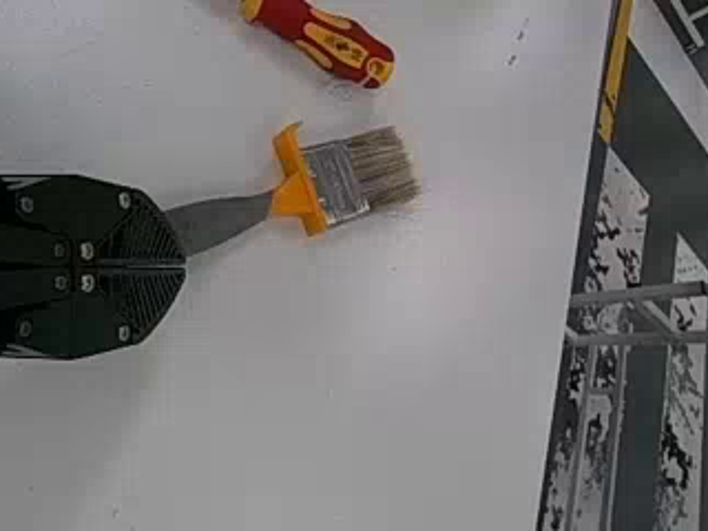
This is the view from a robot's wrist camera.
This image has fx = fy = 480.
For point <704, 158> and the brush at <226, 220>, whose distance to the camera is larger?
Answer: I think point <704, 158>.
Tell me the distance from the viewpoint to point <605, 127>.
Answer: 2292 millimetres from the camera.
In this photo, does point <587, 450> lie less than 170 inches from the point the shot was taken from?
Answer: Yes.
